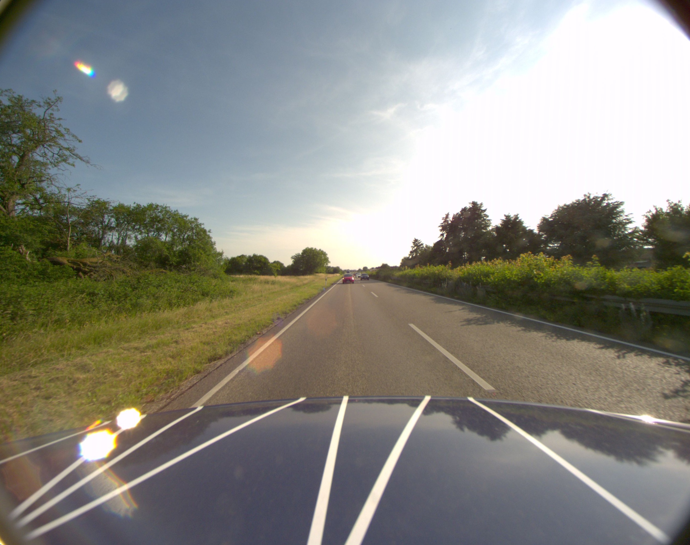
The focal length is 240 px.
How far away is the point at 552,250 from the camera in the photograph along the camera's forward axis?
114 ft

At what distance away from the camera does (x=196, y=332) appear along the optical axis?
768cm

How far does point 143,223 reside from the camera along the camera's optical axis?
24.8 m

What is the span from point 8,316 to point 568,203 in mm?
49995

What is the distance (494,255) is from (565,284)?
42642 mm

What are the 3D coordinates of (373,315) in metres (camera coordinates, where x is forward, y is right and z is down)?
(9.32, 1.05, 1.54)

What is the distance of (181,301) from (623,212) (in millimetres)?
46617

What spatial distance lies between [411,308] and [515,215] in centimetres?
4370

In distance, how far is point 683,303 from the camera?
4.88m

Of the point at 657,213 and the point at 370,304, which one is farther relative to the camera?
the point at 657,213

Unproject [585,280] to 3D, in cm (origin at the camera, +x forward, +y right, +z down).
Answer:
(664, 655, 15)

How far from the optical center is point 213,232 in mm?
32158

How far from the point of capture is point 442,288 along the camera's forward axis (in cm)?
1528

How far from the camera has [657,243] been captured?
64.6 feet

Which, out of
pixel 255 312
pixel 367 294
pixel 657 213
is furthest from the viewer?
pixel 657 213

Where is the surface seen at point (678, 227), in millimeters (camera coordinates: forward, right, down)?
(18681, 25586, -3703)

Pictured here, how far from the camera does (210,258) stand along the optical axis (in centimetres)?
2718

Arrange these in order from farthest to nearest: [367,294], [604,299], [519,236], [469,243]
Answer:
1. [469,243]
2. [519,236]
3. [367,294]
4. [604,299]

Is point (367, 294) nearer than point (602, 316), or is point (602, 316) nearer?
point (602, 316)

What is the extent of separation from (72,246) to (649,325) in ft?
104

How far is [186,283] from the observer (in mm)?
14315

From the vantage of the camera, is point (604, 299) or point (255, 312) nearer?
point (604, 299)

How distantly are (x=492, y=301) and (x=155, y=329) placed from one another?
1271 cm
